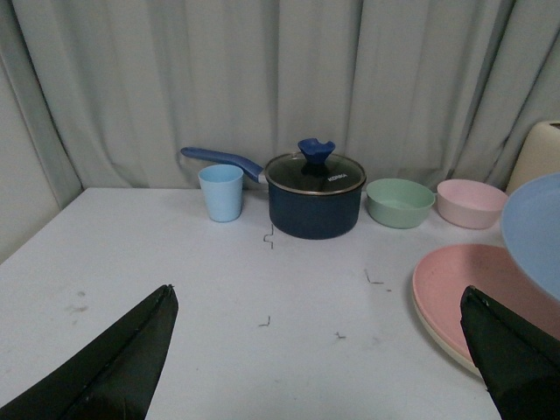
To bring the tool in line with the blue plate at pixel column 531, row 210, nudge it right.
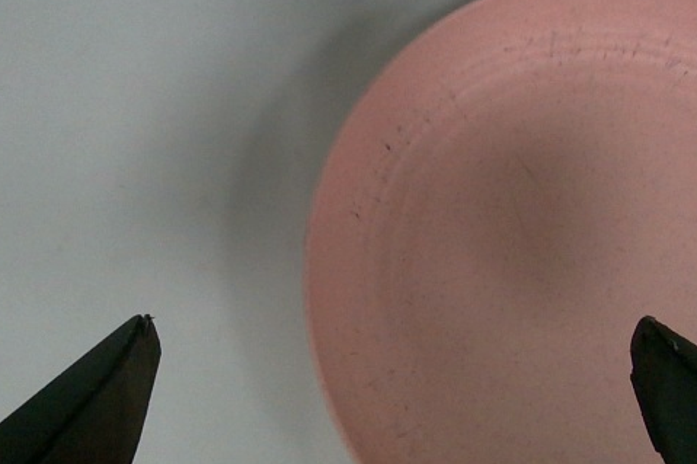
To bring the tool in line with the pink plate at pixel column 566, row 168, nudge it right.
